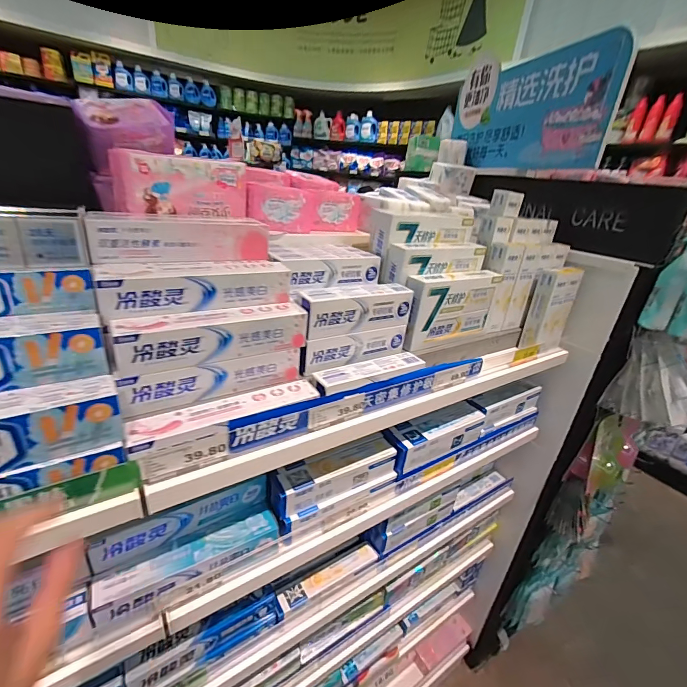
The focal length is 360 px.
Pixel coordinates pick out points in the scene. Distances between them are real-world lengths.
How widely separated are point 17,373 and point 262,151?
6.653 feet

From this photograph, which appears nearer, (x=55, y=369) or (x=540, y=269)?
(x=55, y=369)

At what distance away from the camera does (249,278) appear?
1.546 feet

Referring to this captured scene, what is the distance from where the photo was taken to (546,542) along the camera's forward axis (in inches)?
39.47

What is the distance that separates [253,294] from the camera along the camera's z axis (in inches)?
19.01

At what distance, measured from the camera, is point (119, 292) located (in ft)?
1.29

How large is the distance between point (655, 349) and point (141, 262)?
943 mm

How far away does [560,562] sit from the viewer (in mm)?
1110

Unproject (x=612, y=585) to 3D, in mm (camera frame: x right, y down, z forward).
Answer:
(1160, 1043, 1559)

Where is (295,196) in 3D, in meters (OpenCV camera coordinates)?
(-0.086, -0.263, 0.649)

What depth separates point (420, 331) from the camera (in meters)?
0.64

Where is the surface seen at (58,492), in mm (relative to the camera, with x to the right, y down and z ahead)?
(-272, 143, 347)

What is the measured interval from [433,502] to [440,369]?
0.36 metres

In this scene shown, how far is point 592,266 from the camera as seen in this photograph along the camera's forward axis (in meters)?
0.79

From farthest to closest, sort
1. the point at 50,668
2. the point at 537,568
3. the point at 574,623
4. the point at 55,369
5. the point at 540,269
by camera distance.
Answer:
the point at 574,623
the point at 537,568
the point at 540,269
the point at 50,668
the point at 55,369

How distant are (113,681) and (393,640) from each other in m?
0.80

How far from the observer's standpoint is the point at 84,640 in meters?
0.44

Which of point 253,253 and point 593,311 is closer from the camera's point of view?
point 253,253

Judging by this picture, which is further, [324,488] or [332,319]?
[324,488]

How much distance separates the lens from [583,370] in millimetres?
840

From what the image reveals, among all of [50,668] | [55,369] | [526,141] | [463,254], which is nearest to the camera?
[55,369]

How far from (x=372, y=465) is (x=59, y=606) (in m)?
0.47

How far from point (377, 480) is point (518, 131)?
0.89 m
